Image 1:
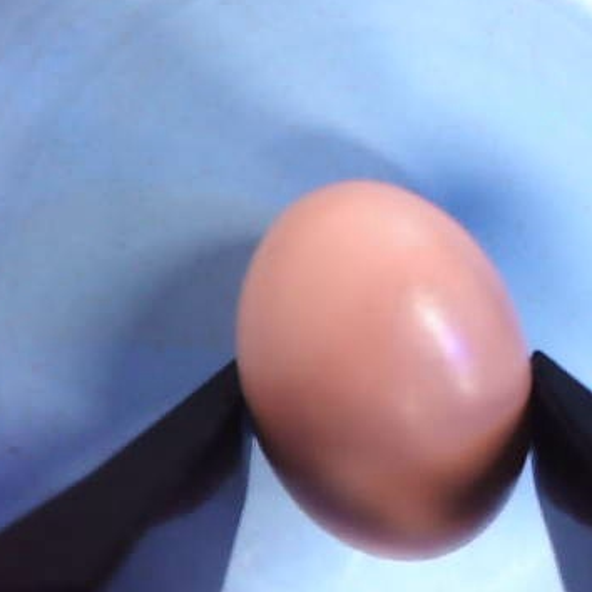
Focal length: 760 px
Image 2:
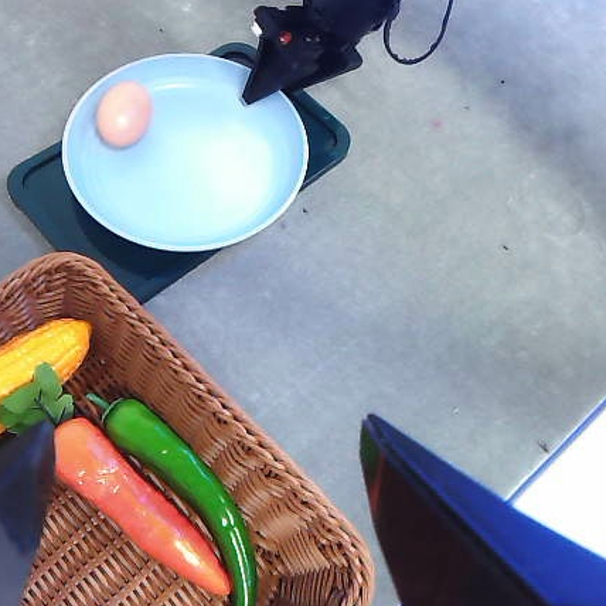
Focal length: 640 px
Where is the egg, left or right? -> Left
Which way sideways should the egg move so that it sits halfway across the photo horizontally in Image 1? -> Left
